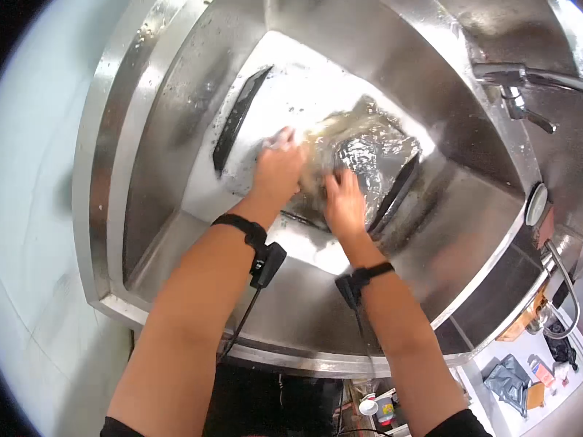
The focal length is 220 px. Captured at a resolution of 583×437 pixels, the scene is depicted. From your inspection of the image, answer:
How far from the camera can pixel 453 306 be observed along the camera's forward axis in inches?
12.09

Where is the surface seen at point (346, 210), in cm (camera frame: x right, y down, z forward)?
(10.3, -1.5, 40.9)

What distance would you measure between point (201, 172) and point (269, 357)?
361 mm

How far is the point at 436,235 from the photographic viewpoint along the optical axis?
0.53 m

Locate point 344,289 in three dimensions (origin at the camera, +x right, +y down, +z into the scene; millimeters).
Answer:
(101, 136, 406)

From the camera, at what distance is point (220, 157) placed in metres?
0.41

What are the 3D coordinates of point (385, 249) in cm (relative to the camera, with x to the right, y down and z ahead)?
(25.3, 8.2, 56.1)

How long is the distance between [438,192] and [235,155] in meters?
0.48

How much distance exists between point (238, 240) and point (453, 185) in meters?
0.53

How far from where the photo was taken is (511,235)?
24.6cm

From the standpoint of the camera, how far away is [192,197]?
0.42 meters

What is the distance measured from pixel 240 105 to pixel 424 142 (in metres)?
0.40

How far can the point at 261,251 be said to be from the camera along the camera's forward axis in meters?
0.30

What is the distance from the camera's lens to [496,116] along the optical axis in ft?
0.52

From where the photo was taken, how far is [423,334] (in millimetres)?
233

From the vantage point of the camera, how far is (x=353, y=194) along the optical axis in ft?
1.36

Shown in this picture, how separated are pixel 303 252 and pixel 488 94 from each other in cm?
48.8

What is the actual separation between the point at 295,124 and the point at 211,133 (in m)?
0.16
